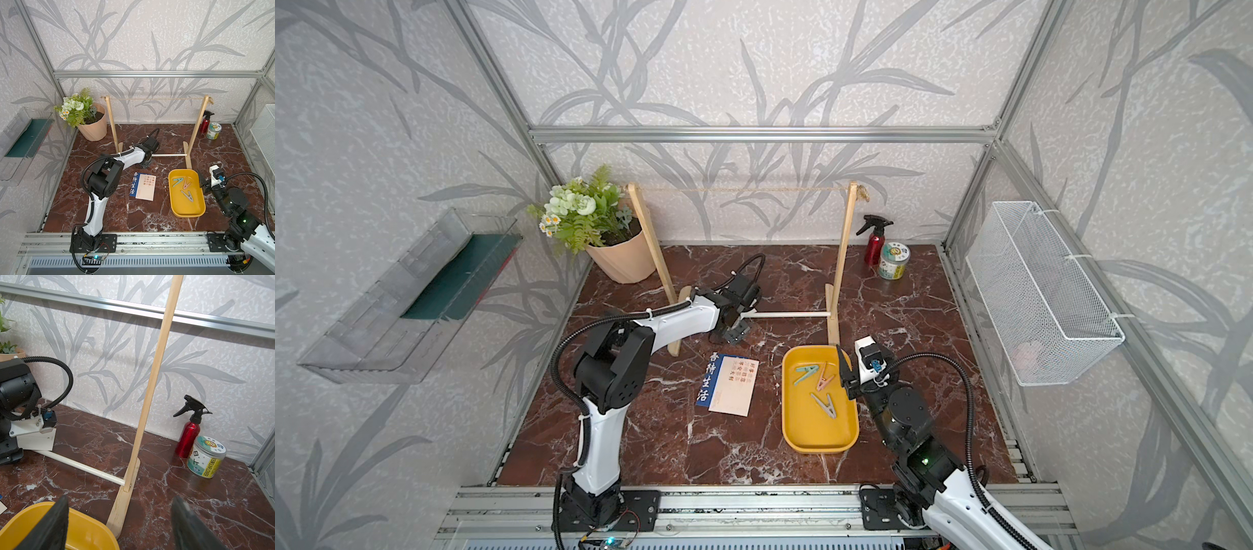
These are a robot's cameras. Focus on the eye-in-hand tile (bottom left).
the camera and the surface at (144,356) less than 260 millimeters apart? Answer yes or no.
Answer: No.
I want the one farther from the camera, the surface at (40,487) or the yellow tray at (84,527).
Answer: The surface at (40,487).
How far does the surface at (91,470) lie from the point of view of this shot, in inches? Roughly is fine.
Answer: 14 inches.
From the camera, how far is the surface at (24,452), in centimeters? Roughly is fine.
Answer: 38 centimeters.
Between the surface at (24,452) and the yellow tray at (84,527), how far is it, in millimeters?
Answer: 275 millimeters.
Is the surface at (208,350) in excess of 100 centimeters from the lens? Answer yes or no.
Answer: No.
